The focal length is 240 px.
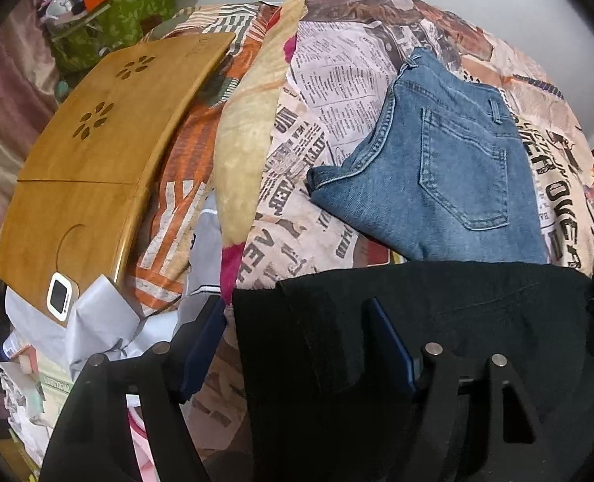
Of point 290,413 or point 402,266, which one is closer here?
point 290,413

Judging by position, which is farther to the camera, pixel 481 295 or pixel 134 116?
pixel 134 116

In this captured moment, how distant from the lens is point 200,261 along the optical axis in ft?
0.682

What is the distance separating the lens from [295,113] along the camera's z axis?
8.04 inches

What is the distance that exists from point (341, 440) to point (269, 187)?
16.3cm

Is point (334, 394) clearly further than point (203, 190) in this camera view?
No

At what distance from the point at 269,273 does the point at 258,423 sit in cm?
8.3

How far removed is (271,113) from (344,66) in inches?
4.19

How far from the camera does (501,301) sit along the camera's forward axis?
12.9cm

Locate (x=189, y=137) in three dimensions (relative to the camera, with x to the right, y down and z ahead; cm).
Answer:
(-13.3, -12.9, 26.3)

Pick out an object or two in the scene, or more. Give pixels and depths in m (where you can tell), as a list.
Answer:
- wooden lap desk [99,148]: 0.211 m
- green bag [114,21]
- white bag [99,323]: 0.145 m

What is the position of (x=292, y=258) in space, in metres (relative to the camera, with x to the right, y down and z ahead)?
(-0.003, 0.011, 0.145)

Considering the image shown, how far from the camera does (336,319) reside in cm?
11.4

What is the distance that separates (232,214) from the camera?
0.169 meters

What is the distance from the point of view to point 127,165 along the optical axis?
0.207 meters

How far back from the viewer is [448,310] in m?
0.123

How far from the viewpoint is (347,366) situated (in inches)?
4.06

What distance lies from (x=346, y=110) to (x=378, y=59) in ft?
0.399
